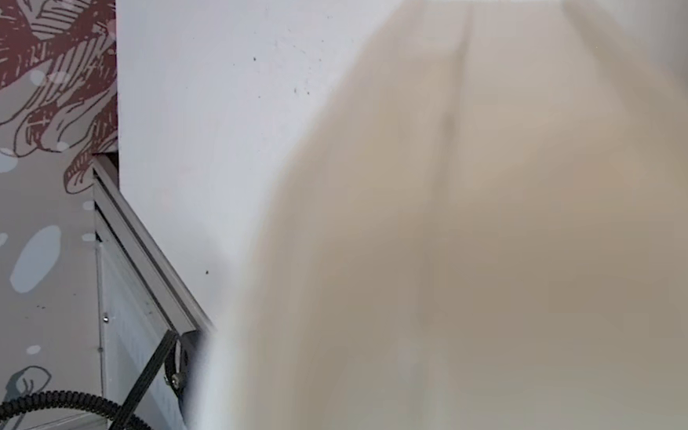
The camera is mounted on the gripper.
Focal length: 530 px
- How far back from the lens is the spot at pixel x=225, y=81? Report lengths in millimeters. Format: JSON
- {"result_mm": 311}
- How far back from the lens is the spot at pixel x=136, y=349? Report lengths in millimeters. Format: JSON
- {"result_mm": 506}
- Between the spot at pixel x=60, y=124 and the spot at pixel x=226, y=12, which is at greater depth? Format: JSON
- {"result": "spot at pixel x=60, y=124"}
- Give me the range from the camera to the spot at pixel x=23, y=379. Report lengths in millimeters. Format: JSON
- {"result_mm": 610}
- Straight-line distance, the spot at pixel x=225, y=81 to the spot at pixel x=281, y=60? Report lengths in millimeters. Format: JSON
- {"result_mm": 61}
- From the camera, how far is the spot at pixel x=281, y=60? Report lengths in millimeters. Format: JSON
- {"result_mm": 258}
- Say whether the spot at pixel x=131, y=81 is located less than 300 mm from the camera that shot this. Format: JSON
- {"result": false}
